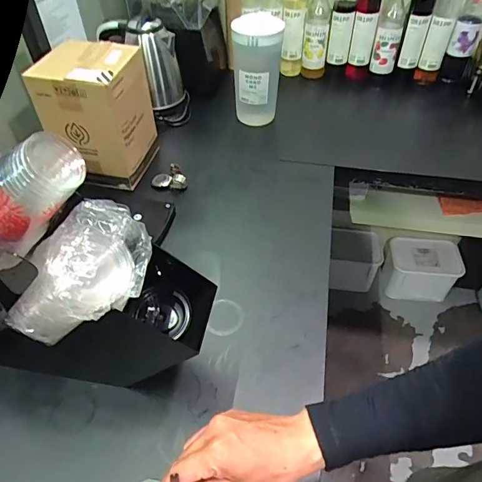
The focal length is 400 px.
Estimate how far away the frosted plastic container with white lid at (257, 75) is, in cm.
97.8
